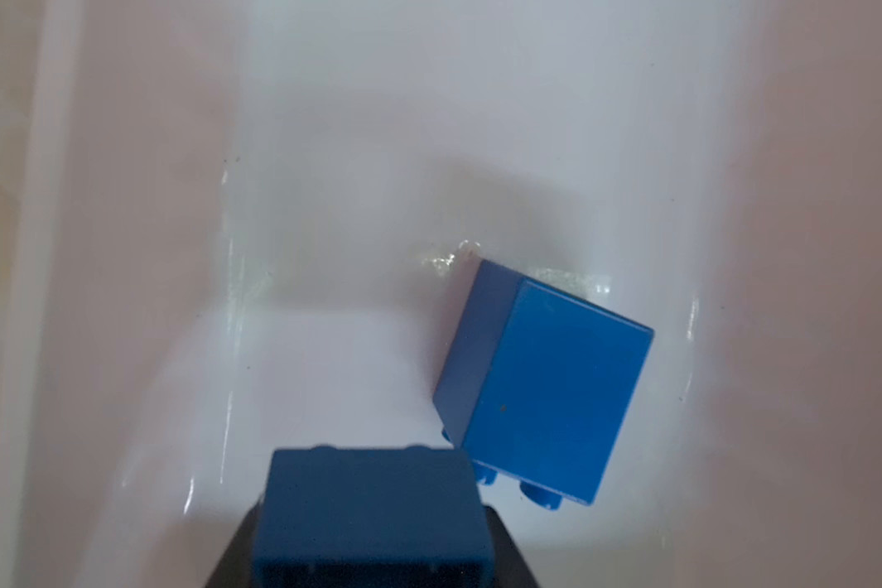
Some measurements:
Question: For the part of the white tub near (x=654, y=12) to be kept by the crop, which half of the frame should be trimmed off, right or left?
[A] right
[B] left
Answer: B

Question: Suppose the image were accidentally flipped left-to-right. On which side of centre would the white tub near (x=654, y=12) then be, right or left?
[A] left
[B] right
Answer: A

